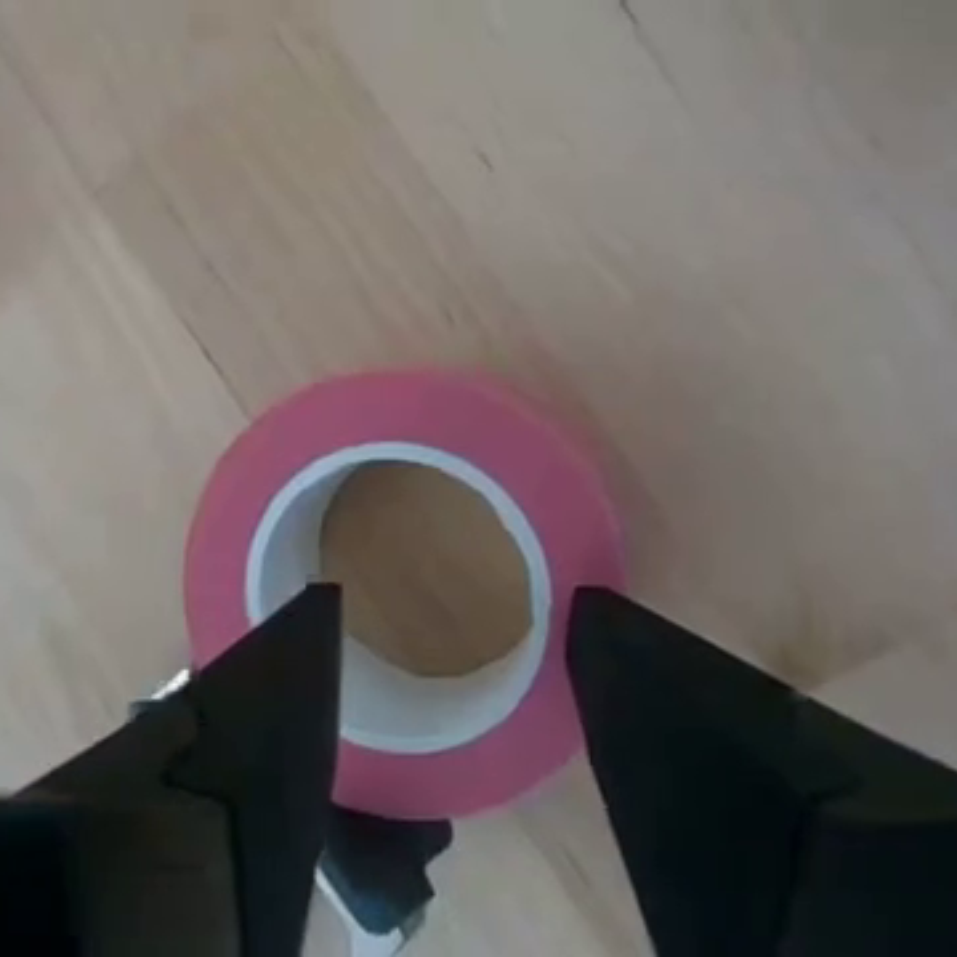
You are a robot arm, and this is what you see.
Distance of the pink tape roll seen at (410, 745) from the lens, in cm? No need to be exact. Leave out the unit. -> 11
